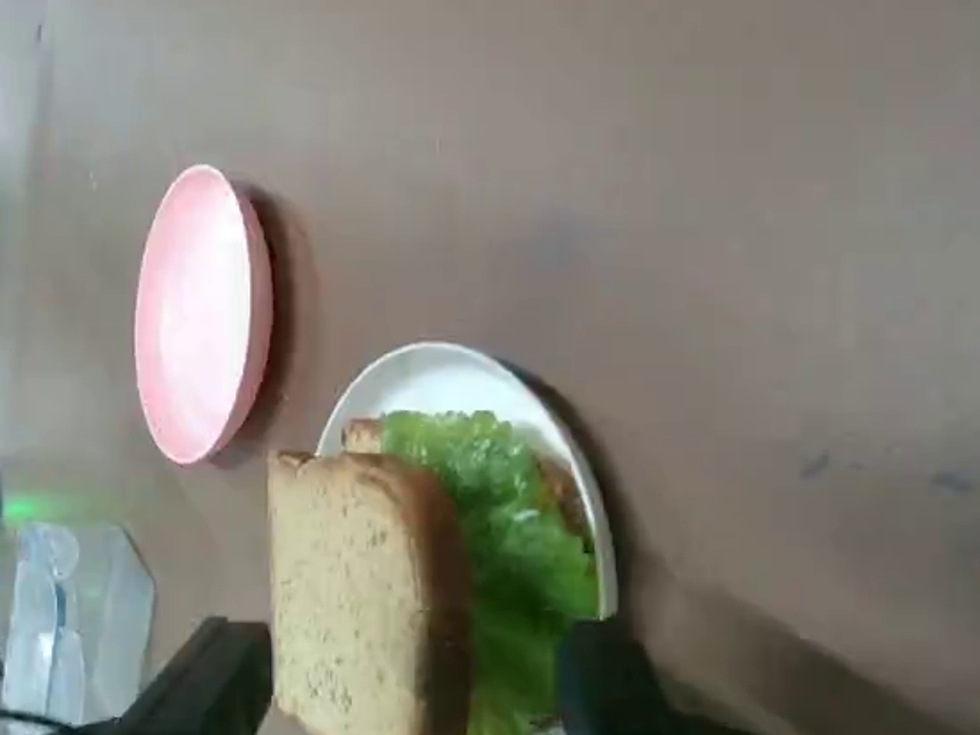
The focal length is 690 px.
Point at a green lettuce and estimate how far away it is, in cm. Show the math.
Pixel: (534, 569)
Edges: (465, 415), (543, 725)
Apparent span = sqrt((543 - 465)**2 + (725 - 415)**2) = 320 px
Real span ~ 10.8 cm
Depth = focal length * real span / apparent span = 690 * 10.8 / 320 = 23.3 cm
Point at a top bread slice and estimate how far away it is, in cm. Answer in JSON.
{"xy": [372, 589], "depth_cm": 22.3}
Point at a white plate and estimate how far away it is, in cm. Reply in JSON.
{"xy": [427, 375], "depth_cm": 30.2}
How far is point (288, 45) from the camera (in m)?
0.424
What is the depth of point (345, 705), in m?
0.237
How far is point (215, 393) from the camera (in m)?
0.472
